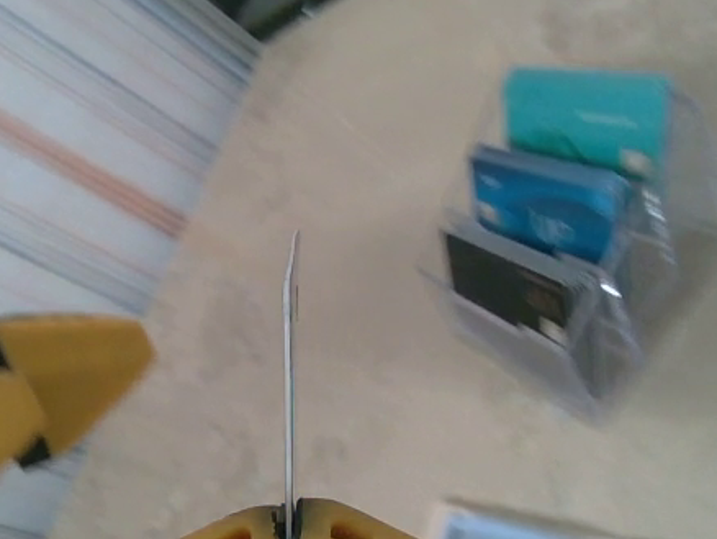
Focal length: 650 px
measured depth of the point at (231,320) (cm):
55.9
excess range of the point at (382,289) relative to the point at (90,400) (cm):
19.4
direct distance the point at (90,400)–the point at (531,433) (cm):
19.2
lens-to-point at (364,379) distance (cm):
39.7
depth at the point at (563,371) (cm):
26.5
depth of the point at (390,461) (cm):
35.0
